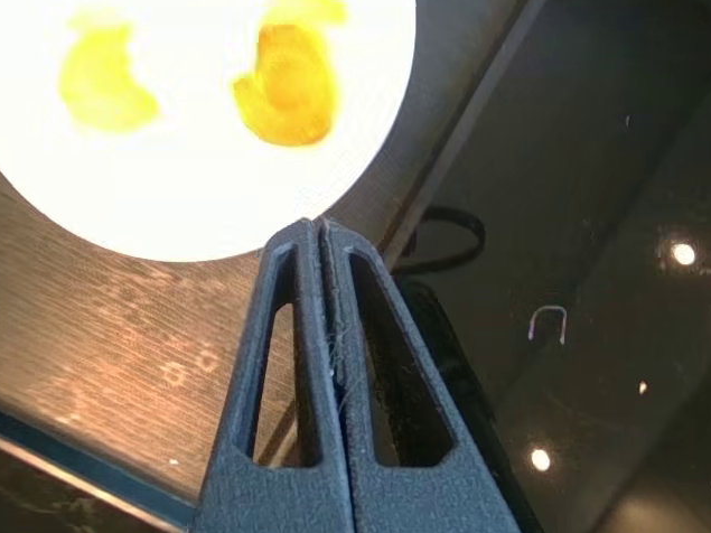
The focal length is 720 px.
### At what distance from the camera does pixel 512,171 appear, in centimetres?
23.7

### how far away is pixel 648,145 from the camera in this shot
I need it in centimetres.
23.9

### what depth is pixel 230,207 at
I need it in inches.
8.5

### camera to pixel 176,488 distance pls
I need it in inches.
9.8

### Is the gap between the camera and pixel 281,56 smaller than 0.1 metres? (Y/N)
N

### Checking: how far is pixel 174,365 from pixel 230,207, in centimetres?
6.3

